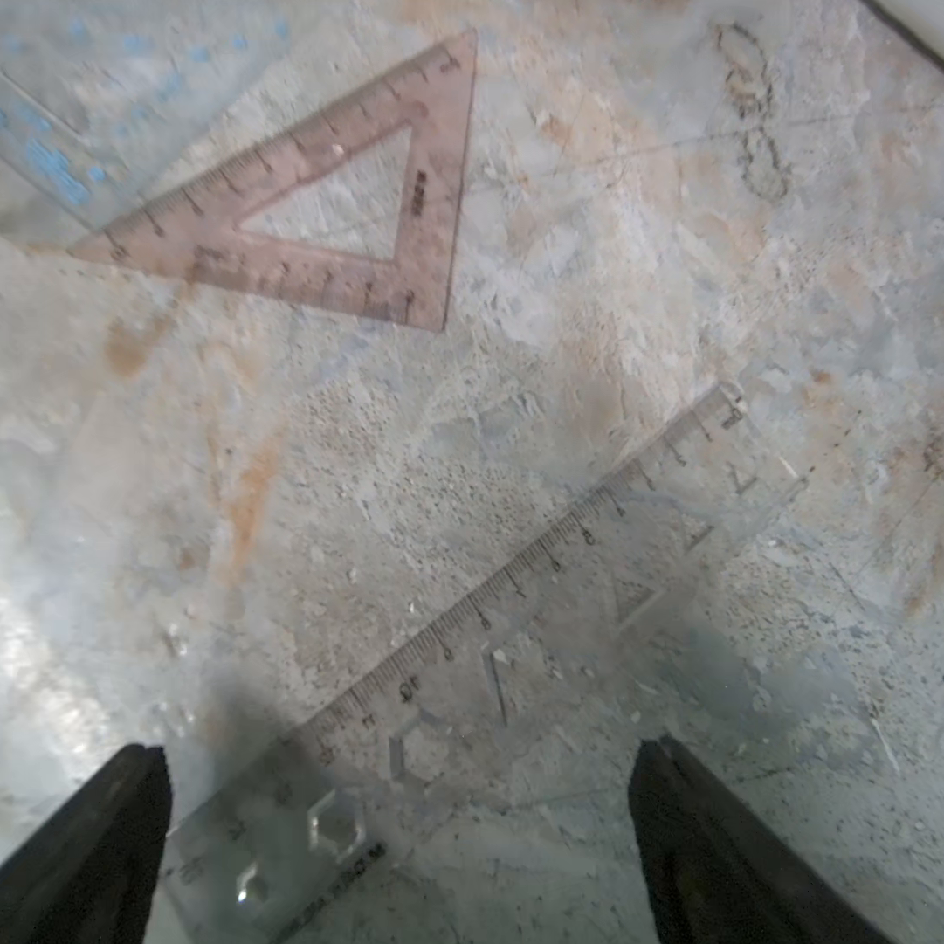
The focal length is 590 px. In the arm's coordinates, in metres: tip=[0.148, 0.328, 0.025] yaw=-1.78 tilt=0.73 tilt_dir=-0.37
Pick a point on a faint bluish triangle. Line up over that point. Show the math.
Faint bluish triangle: at (45, 102)
Where the gripper would land: (376, 740)
Offset right in the picture ≈ -0.083 m
Offset up in the picture ≈ 0.136 m
Picture right, in the arm's axes = (cos(yaw), sin(yaw)) = (cos(-1.78), sin(-1.78)) = (-0.208, -0.978)
Picture up, in the arm's axes = (-sin(yaw), cos(yaw)) = (0.978, -0.208)
Move = offset right × picture right + offset up × picture up = -0.083 × (-0.208, -0.978) + 0.136 × (0.978, -0.208) = (0.150, 0.053) m
Target = tip + move = (0.148, 0.328) + (0.150, 0.053) = (0.298, 0.381) m
Distance to move = √(0.150² + 0.053²) = 0.159 m
Lined up before moving (within 0.02 m)? 0.159 ≥ 0.02, so no
